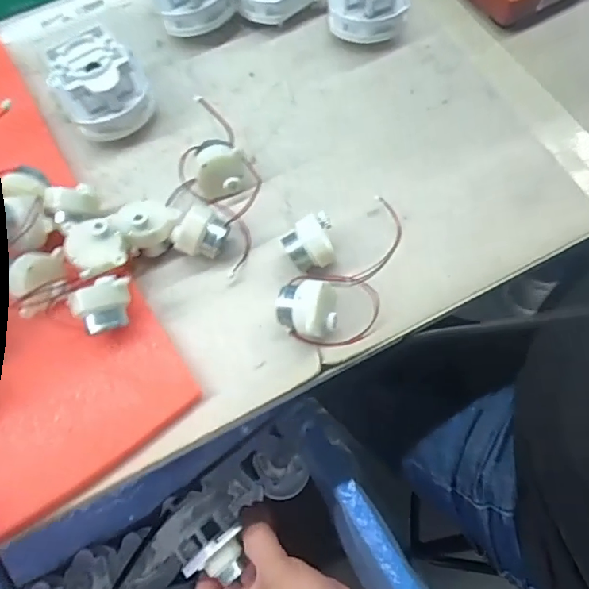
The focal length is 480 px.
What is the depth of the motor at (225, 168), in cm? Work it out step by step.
Endpoints: (195, 178), (254, 178)
Physical size ≈ 3.8 cm
Apparent size = 254 − 195 = 59 px
Distance = focal length × physical size / apparent size = 480 × 3.8 / 59 = 30.9 cm
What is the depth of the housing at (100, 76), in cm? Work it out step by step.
Endpoints: (72, 36), (127, 136)
Physical size ≈ 7.6 cm
Apparent size = √((127 − 72)² + (136 − 36)²) = 114 px
Distance = focal length × physical size / apparent size = 480 × 7.6 / 114 = 32.0 cm
